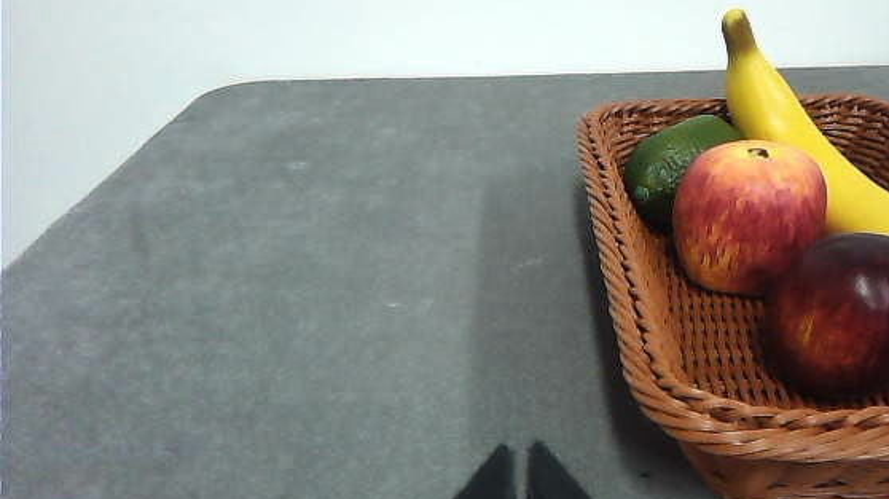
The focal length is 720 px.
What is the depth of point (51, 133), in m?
0.723
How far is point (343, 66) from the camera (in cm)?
69.8
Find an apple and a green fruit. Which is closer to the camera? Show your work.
Apple: pixel (749, 206), depth ≈ 31.8 cm
Green fruit: pixel (660, 161), depth ≈ 38.7 cm
Depths: 31.8 < 38.7
Closer to the camera: apple
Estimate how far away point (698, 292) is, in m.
0.358
